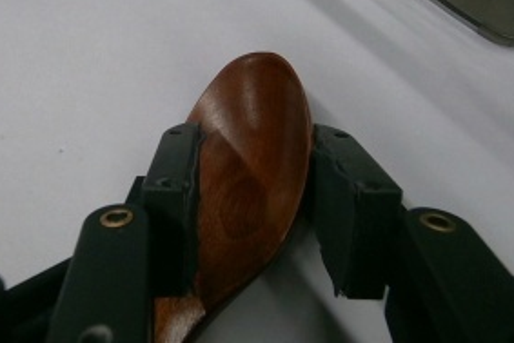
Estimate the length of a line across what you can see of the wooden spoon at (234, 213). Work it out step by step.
Physical span ≈ 5.8 cm
Edges: (218, 308), (263, 53)
Span in pixels = √((263 − 218)² + (308 − 53)²) = 259 px
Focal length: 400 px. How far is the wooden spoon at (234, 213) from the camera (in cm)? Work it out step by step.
Depth = focal length × physical span ÷ span in pixels = 400 × 5.8 ÷ 259 = 9.0 cm
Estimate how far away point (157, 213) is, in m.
0.07
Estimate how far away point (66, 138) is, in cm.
12.8
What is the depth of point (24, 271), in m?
0.11
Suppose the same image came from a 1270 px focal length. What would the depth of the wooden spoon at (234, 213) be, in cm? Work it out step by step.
Depth = focal length × physical span ÷ span in pixels = 1270 × 5.8 ÷ 259 = 28.4 cm
